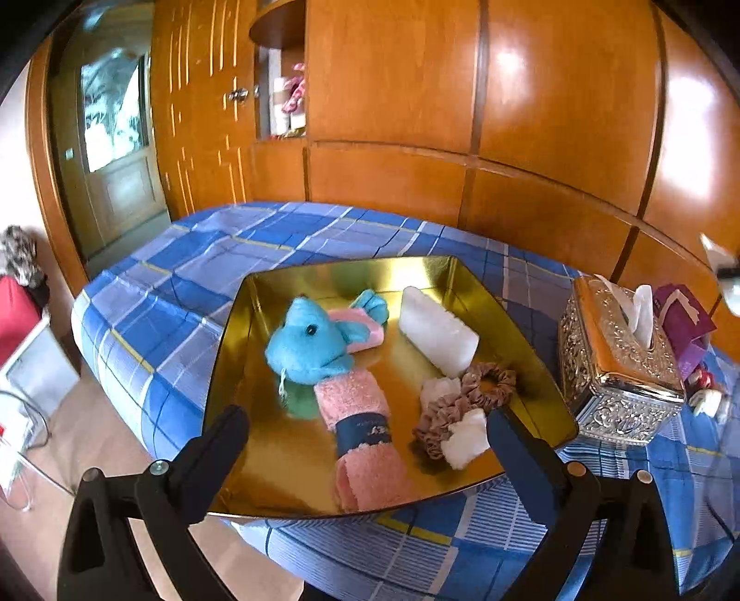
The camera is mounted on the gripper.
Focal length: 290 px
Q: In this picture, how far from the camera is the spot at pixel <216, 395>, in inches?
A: approx. 8.0 inches
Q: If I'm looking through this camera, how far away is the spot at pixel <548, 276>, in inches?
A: approx. 17.0 inches
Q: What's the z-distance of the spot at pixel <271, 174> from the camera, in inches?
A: approx. 26.4 inches
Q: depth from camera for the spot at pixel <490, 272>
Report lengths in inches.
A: approx. 16.7 inches
